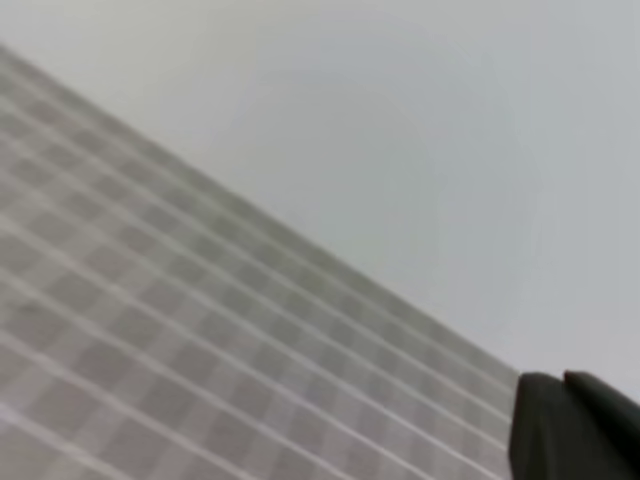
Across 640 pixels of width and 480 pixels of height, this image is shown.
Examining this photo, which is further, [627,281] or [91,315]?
[627,281]

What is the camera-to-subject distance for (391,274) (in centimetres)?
58.9

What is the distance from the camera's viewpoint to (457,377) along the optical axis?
1.852 feet

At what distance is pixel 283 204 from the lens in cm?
57.4

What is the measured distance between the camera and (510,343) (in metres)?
0.603

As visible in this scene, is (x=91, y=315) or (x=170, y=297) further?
(x=170, y=297)

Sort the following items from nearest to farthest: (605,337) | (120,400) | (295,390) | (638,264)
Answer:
(120,400)
(295,390)
(638,264)
(605,337)

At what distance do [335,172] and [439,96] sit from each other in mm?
111

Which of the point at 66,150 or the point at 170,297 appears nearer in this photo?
the point at 170,297

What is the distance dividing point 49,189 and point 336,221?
24.8cm

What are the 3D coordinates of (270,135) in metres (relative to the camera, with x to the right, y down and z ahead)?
(-0.034, -0.108, 0.538)

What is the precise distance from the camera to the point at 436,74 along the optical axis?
0.479 m

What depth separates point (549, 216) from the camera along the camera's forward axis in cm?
52.0

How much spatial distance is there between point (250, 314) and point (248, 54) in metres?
0.215

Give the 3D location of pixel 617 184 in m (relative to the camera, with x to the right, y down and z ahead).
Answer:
(0.248, -0.058, 0.493)

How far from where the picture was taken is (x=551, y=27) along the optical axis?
44.5 cm

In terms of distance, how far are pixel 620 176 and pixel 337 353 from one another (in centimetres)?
26.6

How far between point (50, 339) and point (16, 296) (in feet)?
0.120

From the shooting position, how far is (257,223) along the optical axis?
56.7 cm

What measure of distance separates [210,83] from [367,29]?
5.62 inches

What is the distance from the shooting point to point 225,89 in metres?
0.525

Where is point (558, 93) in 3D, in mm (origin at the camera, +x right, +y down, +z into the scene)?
(190, -125, 467)

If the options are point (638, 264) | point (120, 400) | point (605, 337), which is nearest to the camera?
point (120, 400)
